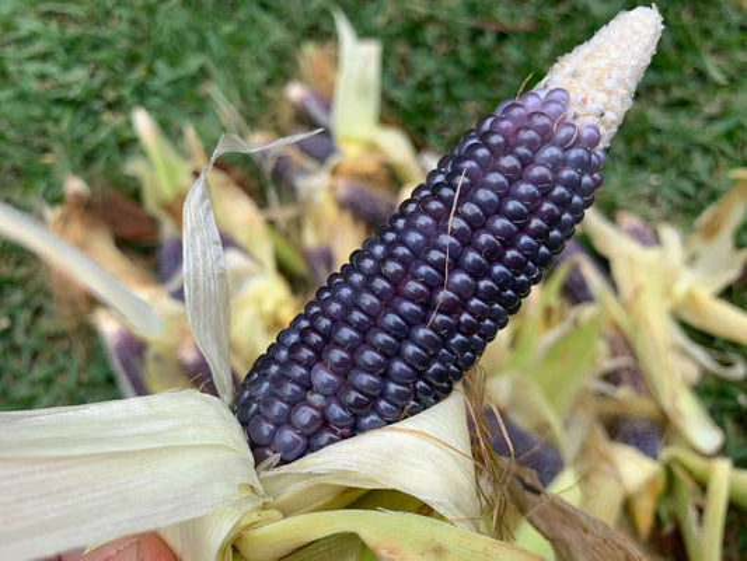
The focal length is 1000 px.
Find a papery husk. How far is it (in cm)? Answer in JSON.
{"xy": [213, 268], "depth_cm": 26.4}
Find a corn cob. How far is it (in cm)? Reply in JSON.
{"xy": [444, 265], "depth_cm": 25.1}
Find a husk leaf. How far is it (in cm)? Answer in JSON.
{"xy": [395, 463], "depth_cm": 24.5}
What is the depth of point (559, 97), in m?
0.25
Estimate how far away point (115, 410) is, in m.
0.24
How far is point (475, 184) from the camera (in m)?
0.25
